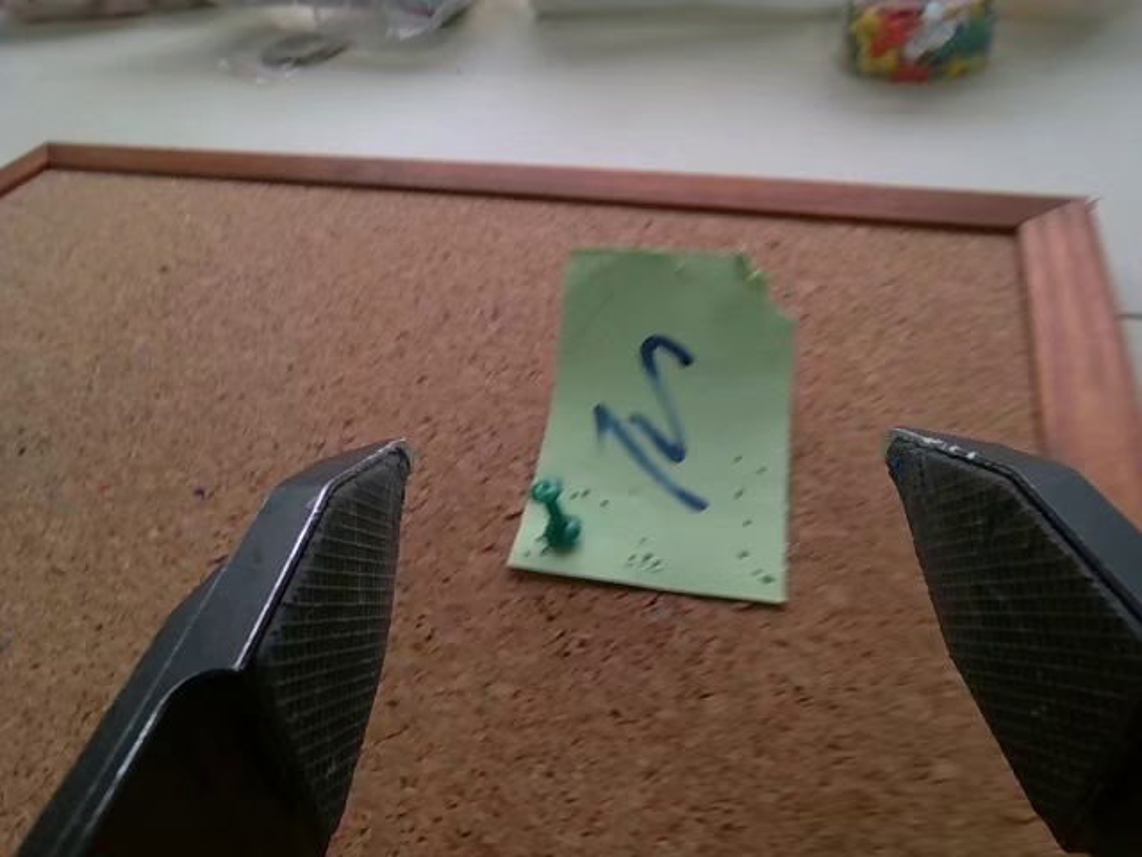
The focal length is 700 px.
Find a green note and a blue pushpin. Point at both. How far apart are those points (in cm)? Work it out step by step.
Green note: at (668, 420), depth ~ 15.1 cm
Blue pushpin: at (561, 534), depth ~ 13.4 cm
Difference across the image ~ 3.2 cm
Depth difference = 15.1 - 13.4 = 1.7 cm
Straight-line distance = sqrt(difference across the image**2 + depth difference**2) = sqrt(3.2**2 + 1.7**2) = 3.6 cm
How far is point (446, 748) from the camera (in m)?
0.11
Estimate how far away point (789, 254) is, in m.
0.19
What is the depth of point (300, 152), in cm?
29.2
